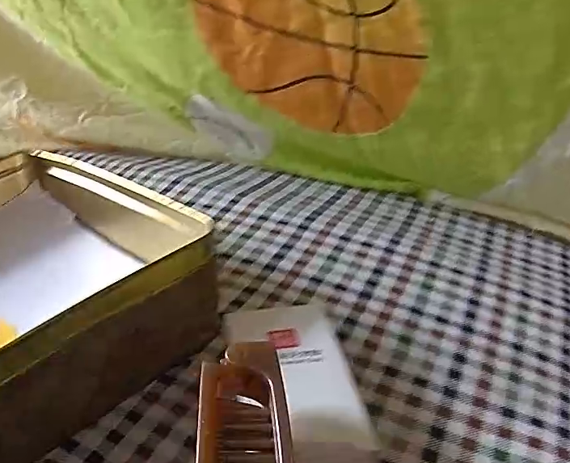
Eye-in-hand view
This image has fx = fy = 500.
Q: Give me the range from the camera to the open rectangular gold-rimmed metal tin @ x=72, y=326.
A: 6.0 in
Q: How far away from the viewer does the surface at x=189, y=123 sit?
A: 15.1 in
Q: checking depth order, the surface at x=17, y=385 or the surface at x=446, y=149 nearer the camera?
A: The surface at x=17, y=385
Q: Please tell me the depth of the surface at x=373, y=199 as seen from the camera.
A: 14.2 in
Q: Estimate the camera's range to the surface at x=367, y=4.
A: 11.2 in
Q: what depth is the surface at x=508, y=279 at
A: 10.8 in
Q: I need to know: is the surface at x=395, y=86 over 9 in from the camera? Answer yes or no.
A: Yes
